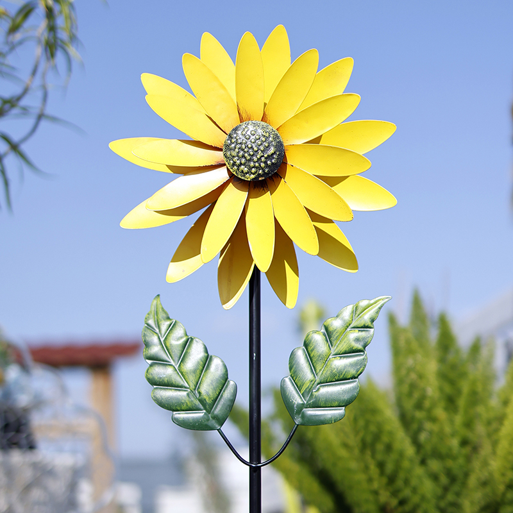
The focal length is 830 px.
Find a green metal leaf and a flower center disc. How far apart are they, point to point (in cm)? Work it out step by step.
Green metal leaf: at (185, 374), depth ≈ 89.2 cm
Flower center disc: at (253, 151), depth ≈ 87.6 cm
Offset in the image plane ≈ 25.0 cm
Depth offset = 89.2 − 87.6 = 1.6 cm
Straight-line distance = √(offset in the image plane² + depth offset²) = √(25.0² + 1.6²) = 25.1 cm
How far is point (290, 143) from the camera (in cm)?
91.1
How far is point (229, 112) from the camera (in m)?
0.916
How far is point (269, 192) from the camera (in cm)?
90.1
